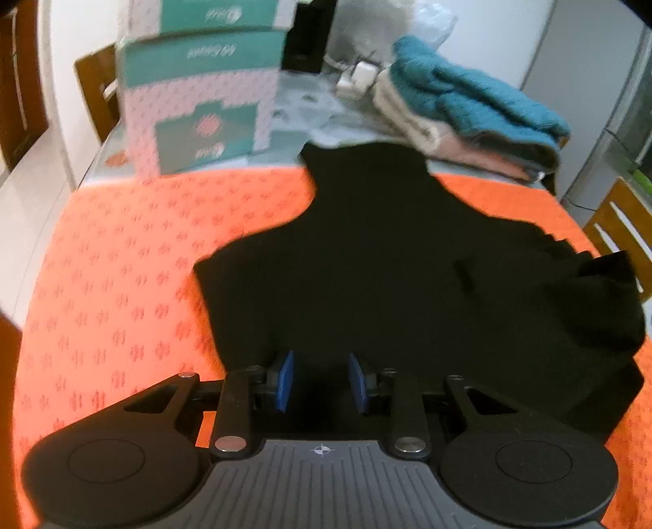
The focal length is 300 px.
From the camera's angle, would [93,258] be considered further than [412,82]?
No

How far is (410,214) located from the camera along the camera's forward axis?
296 mm

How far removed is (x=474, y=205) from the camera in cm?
36.1

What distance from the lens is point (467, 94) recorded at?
1.153ft

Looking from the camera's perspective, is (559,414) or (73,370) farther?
(559,414)

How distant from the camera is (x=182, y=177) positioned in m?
0.28

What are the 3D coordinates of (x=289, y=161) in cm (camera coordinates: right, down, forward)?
(-3.7, -14.3, 33.6)

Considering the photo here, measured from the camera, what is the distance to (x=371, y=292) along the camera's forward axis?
219 mm

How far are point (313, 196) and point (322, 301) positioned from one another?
0.447 ft

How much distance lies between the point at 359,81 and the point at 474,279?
0.51 metres

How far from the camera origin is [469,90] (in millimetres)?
346

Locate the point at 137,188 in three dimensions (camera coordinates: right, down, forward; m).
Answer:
(-0.187, -0.097, 0.259)

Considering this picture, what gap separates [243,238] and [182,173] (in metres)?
0.14

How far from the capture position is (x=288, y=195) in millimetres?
291

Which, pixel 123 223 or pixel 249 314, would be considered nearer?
pixel 249 314

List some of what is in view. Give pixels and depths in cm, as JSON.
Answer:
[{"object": "orange flower-patterned mat", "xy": [122, 265], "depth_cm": 20.1}, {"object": "black garment", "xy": [387, 265], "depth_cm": 24.1}]

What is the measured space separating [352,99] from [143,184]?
477 mm

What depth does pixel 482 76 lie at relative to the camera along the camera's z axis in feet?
1.42
